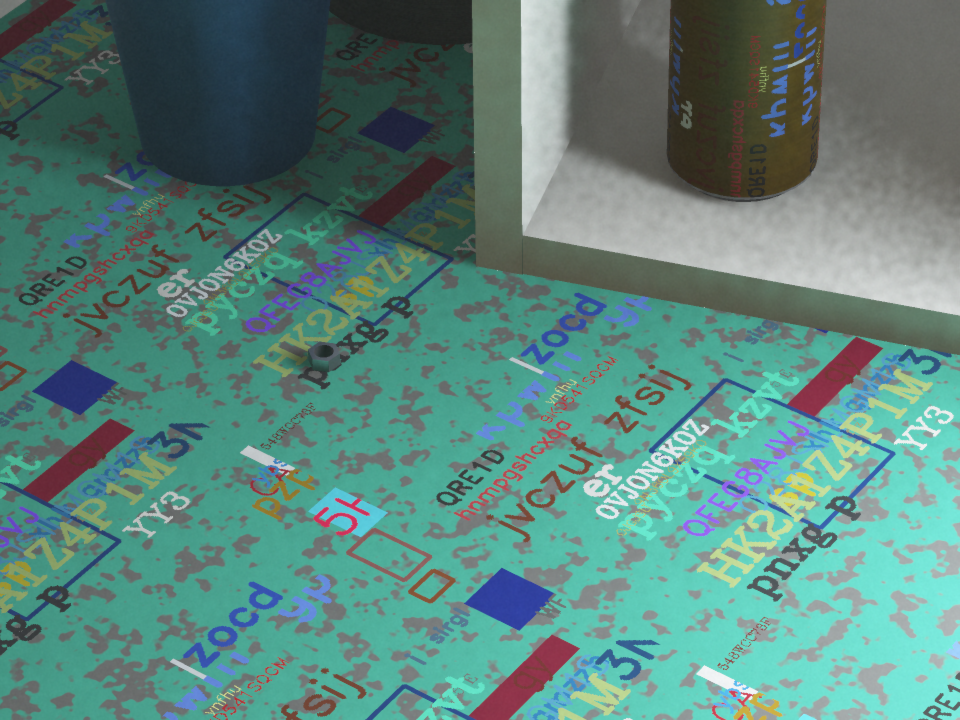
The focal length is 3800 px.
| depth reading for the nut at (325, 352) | 1.29 meters |
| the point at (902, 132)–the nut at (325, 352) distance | 0.23 meters |
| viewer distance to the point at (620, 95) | 1.37 meters |
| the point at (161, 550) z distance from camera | 1.21 meters |
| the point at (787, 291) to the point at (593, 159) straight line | 0.10 meters |
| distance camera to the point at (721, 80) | 1.29 meters |
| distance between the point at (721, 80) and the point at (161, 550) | 0.25 meters |
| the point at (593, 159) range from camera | 1.34 meters |
